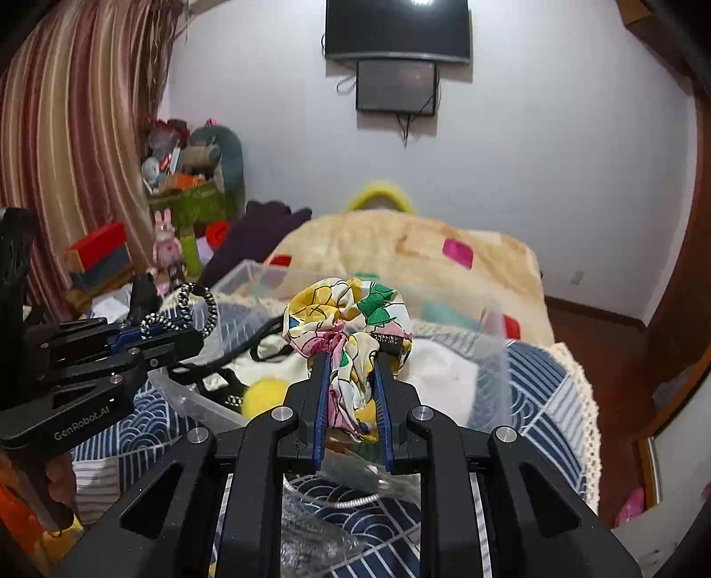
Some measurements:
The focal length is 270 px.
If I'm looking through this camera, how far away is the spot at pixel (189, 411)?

The camera is 18.4cm from the spot at pixel (189, 411).

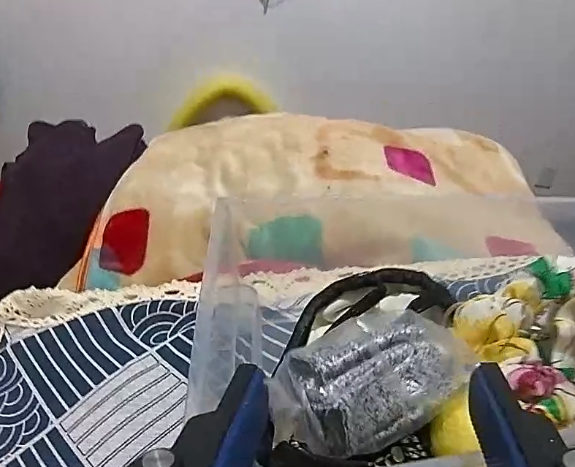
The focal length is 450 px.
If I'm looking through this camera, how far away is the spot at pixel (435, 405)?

The camera is 14.8cm from the spot at pixel (435, 405).

